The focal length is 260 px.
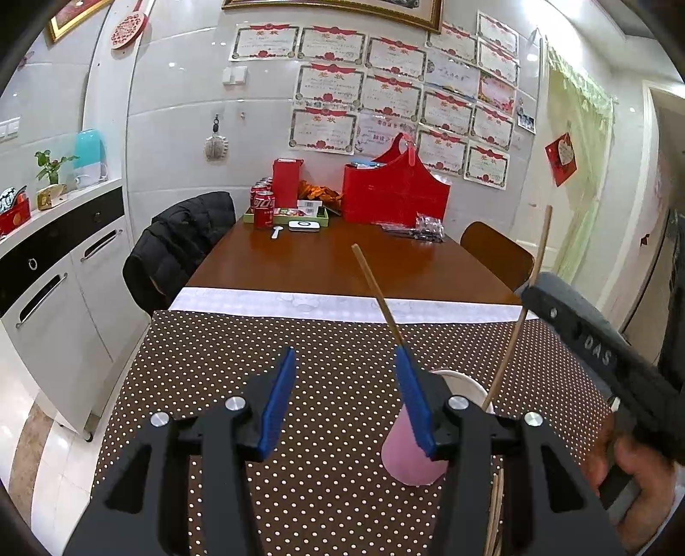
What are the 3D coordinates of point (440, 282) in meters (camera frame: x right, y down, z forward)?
(0.241, -0.009, 0.637)

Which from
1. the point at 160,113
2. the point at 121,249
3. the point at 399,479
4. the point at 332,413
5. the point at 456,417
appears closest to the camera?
the point at 456,417

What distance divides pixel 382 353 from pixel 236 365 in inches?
8.53

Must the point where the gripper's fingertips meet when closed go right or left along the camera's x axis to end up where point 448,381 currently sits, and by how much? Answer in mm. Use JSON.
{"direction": "right", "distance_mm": 100}

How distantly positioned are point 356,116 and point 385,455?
113.7cm

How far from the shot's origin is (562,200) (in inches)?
53.54

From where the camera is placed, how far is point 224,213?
0.796 meters

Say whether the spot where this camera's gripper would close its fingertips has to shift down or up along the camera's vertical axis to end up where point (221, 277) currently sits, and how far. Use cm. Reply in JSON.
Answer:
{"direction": "up", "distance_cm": 5.4}

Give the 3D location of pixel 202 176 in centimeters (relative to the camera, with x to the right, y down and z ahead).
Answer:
(-63.3, -48.7, 97.7)

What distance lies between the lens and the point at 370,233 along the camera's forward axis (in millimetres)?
899

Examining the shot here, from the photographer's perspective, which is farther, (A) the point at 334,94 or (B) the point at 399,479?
(A) the point at 334,94

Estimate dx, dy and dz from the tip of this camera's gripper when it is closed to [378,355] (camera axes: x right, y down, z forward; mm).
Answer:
(52, 70, 259)

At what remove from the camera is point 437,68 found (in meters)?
0.832

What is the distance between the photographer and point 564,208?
4.571 feet

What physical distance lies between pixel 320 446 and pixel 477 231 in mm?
1103

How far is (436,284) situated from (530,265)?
44.4 centimetres

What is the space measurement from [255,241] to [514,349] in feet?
2.286

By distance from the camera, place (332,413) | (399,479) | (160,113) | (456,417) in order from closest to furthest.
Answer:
(456,417)
(399,479)
(332,413)
(160,113)

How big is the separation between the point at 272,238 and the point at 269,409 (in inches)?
27.98

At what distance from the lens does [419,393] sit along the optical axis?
8.5cm

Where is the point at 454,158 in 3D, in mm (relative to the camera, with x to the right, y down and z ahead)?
(521, -611, 1072)

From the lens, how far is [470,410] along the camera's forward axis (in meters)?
0.070

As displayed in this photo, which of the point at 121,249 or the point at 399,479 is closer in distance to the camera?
the point at 399,479

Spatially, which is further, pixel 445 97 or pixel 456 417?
pixel 445 97

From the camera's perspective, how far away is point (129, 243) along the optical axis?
3.359 feet

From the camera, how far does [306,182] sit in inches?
41.98

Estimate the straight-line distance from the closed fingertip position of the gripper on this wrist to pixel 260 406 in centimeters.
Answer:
5.9
